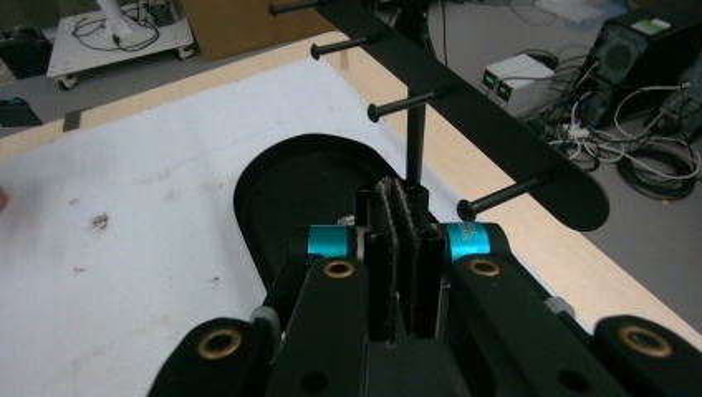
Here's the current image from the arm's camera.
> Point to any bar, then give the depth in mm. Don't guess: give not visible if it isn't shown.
<487, 124>, 158 mm
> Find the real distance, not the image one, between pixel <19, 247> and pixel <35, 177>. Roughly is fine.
106 mm
